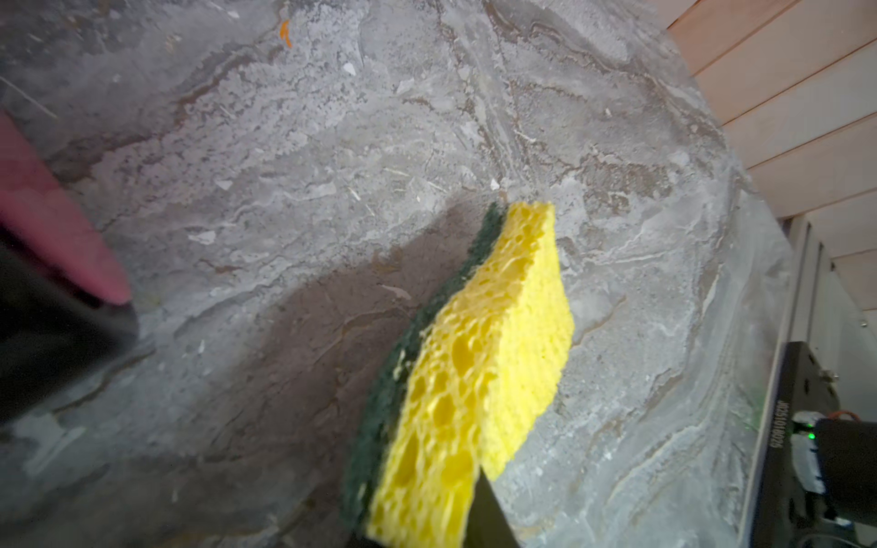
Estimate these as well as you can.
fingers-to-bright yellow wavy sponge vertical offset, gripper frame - Up by 3.2 cm.
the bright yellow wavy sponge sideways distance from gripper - Right by 1.0 cm.
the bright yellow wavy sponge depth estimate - 6.3 cm.
